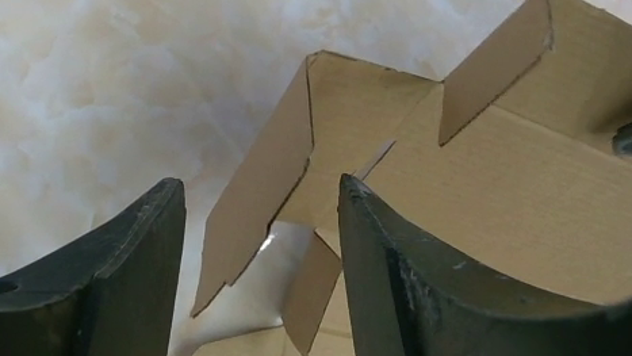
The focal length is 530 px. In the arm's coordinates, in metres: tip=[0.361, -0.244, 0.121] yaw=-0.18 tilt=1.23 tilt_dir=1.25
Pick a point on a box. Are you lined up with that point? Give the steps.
Box: at (494, 156)
Going straight down, the gripper lands at: (178, 234)
Gap right in the image ≈ 0.106 m
Gap up in the image ≈ 0.025 m
Image right, in the arm's axes = (cos(yaw), sin(yaw)) = (cos(-0.18), sin(-0.18)) = (0.984, -0.179)
Image up, in the arm's axes = (-sin(yaw), cos(yaw)) = (0.179, 0.984)
Move = gap right × image right + gap up × image up = 0.106 × (0.984, -0.179) + 0.025 × (0.179, 0.984) = (0.109, 0.006) m
Goal = tip + move = (0.361, -0.244) + (0.109, 0.006) = (0.470, -0.238) m
Length of the move = √(0.109² + 0.006²) = 0.109 m
Lined up (within 0.02 m)? 0.109 ≥ 0.02, so no
